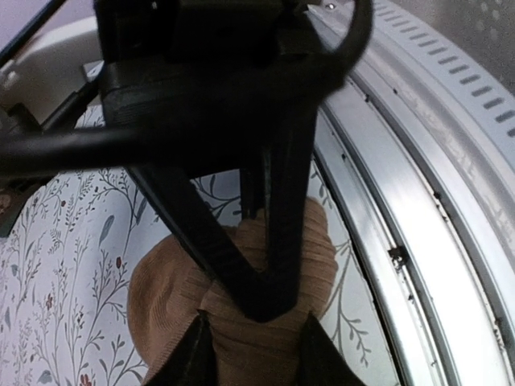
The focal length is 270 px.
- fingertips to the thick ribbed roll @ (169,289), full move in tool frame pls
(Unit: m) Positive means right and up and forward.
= -0.037, 0.001, 0.017
